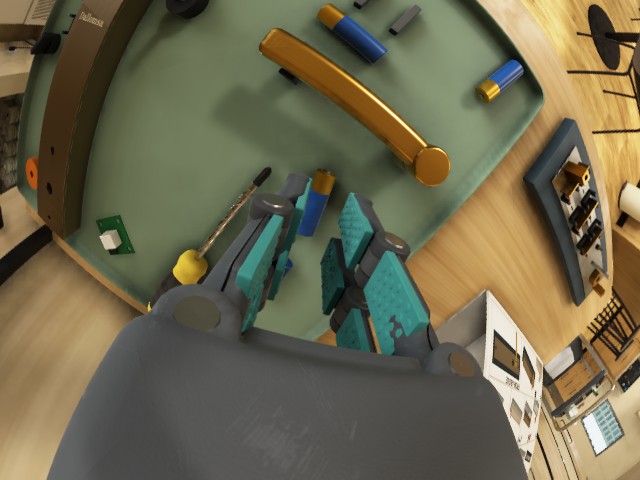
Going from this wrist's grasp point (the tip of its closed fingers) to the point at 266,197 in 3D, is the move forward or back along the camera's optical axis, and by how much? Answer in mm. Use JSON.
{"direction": "back", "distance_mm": 44}

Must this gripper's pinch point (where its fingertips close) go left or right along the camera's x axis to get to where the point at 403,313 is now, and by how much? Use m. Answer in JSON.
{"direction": "right", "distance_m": 0.026}

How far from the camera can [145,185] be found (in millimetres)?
173

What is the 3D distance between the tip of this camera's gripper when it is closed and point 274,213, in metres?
0.052

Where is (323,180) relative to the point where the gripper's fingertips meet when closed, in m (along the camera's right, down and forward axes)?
(0.004, -0.039, 0.032)

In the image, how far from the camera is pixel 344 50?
12.9 centimetres

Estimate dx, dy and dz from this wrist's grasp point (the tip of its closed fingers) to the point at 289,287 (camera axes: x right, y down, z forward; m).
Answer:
(-0.026, 0.044, 0.095)

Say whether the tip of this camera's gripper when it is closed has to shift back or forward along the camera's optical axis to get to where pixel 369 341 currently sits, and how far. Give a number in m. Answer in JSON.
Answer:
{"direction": "back", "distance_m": 0.043}

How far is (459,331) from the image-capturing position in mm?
264

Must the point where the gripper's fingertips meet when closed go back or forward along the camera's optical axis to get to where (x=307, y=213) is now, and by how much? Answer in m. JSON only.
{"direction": "forward", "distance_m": 0.044}

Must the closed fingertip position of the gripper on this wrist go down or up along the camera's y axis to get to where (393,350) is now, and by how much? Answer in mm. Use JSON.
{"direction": "down", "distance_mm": 32}

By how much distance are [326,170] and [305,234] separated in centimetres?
4.9

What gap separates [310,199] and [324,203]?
10 mm

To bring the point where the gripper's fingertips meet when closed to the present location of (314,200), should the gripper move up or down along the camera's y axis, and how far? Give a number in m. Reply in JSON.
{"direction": "up", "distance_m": 0.026}

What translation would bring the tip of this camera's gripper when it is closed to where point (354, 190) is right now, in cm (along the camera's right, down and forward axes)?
(2.7, -3.6, 5.0)

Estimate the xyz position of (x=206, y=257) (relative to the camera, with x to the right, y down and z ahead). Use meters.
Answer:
(-0.103, 0.016, 0.209)

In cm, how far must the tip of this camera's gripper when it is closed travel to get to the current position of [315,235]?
6.8

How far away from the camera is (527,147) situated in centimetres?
15.6

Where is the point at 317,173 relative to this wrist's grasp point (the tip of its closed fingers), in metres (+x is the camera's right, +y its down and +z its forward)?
(0.000, -0.044, 0.032)

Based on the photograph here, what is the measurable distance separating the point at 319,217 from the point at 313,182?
0.026 meters
